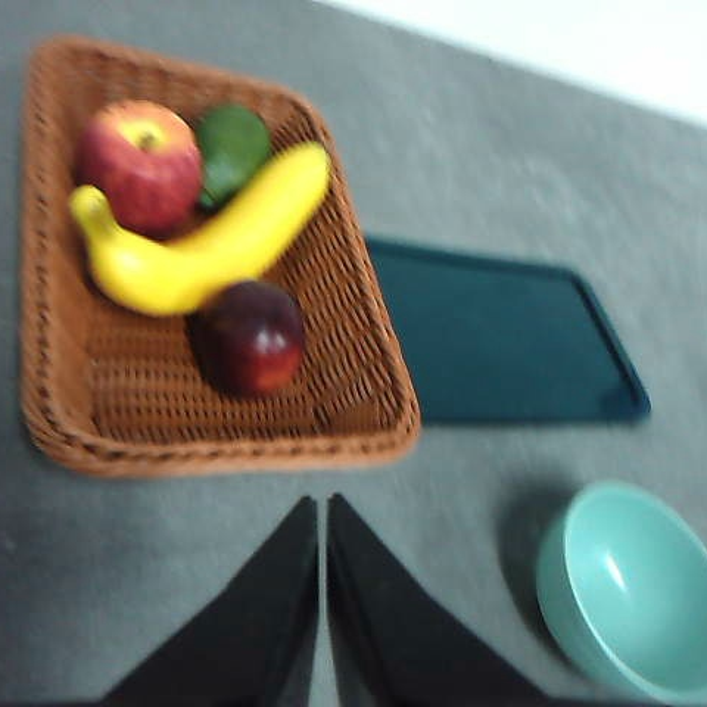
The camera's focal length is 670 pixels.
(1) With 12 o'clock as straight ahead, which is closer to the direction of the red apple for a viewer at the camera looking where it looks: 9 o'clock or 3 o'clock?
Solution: 9 o'clock
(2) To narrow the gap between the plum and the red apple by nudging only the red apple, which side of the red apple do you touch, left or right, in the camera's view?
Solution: Left
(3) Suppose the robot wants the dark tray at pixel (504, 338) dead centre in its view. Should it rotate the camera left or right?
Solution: Right
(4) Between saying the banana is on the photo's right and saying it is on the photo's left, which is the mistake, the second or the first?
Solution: The first
